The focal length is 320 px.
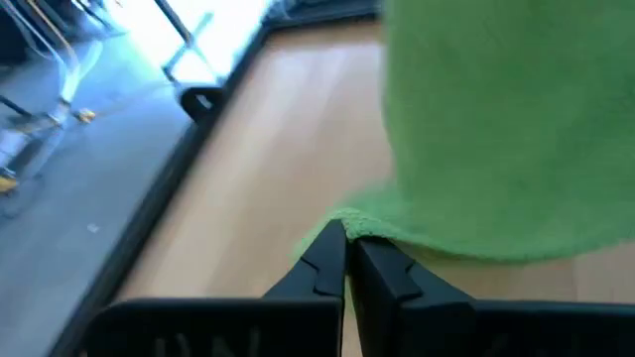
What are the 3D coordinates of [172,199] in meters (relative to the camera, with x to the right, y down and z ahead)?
(-0.179, 0.022, 0.386)

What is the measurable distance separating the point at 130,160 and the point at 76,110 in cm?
119.4

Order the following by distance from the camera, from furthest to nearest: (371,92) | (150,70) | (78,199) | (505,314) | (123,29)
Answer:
(123,29)
(150,70)
(78,199)
(371,92)
(505,314)

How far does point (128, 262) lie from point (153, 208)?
0.06m

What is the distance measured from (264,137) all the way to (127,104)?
2642 millimetres

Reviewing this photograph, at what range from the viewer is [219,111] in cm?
44.6

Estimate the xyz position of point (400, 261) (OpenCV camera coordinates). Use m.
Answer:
(0.019, 0.019, 0.074)

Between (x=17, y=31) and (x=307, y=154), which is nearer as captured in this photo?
(x=307, y=154)

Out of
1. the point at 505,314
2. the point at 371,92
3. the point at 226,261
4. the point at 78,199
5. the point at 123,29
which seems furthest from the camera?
the point at 123,29

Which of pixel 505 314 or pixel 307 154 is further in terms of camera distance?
pixel 307 154

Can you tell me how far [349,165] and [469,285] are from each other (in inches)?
6.04

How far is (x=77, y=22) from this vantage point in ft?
12.45

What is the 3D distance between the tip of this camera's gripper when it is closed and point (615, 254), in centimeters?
21.1

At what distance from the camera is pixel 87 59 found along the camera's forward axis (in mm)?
3321

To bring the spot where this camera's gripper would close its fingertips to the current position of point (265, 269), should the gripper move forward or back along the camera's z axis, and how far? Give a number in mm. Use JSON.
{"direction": "forward", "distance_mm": 182}

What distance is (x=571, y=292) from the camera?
0.21 m

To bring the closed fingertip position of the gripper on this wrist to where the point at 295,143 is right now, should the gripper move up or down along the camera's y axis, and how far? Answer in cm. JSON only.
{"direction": "up", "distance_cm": 6.3}

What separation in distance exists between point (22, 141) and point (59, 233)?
117.5 centimetres

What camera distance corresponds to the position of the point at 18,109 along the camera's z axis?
2714 mm

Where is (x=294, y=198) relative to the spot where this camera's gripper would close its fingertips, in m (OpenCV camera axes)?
(-0.036, -0.002, 0.215)

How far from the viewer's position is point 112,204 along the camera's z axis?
1.89 meters

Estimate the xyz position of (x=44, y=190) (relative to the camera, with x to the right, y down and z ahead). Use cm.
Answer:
(-194.1, 6.6, 223.2)

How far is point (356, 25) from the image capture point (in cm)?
46.0

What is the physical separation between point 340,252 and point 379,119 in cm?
28.6

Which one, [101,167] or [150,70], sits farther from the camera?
[150,70]

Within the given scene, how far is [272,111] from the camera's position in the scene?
41.5cm

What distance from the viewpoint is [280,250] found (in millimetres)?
297
